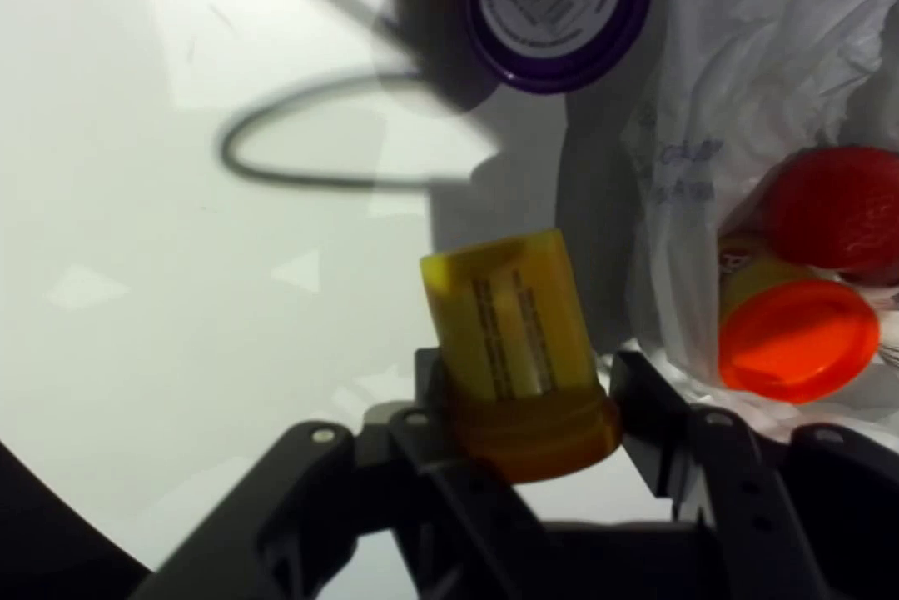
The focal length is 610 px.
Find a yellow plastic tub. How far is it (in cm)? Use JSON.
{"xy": [504, 326], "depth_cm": 15.1}
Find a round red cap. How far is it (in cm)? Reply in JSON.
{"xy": [845, 208], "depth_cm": 20.7}
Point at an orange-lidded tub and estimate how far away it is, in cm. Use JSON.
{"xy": [797, 341], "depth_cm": 21.0}
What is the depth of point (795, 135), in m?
0.22
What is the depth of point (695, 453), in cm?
11.0
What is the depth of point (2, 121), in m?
0.23
